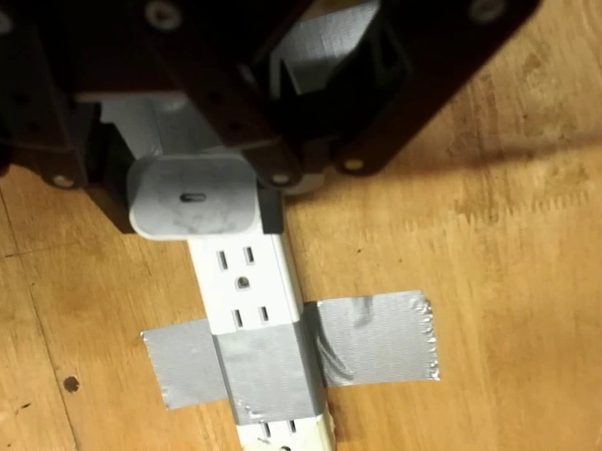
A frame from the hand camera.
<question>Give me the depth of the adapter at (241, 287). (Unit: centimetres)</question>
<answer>21.2 cm</answer>
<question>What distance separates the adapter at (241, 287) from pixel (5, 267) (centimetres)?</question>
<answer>14.1 cm</answer>
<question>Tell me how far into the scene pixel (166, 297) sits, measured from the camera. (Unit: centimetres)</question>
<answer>24.1 cm</answer>
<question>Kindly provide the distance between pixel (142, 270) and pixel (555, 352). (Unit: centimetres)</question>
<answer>20.9 cm</answer>
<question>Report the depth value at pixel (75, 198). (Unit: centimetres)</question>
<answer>23.7 cm</answer>
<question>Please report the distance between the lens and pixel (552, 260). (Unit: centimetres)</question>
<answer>22.2 cm</answer>
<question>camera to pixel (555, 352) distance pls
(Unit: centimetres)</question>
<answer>22.9 cm</answer>
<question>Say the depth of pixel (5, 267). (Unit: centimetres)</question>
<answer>24.7 cm</answer>
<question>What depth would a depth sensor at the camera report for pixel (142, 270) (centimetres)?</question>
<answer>24.0 cm</answer>
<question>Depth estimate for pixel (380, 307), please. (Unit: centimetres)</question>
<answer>23.2 cm</answer>
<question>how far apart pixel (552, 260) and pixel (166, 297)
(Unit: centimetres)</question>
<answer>19.0 cm</answer>
